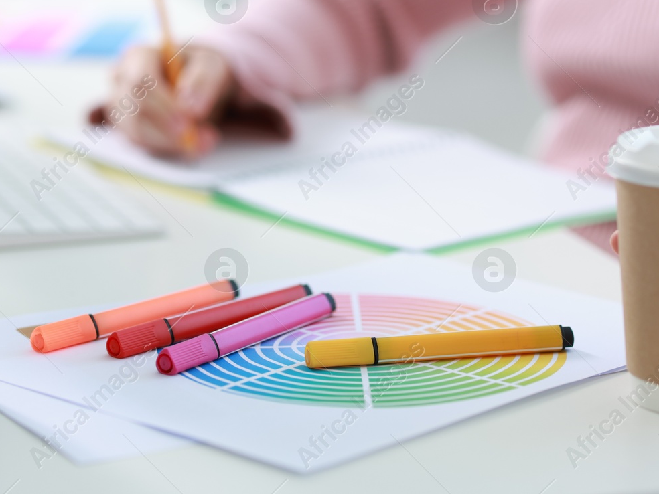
Measure the pencil located at (166, 40) to the orange marker located at (128, 316), straight line. Measure in millimeters.
~474 millimeters
What's the distance from my viewpoint to the pencil (millimeters)?
~1260 millimeters
How far is pixel (640, 258) to the felt tip marker located at (436, 345) (millimeters)?
~117 millimeters
What distance is pixel (640, 258) from the camera at (millimeters)?
~730 millimeters
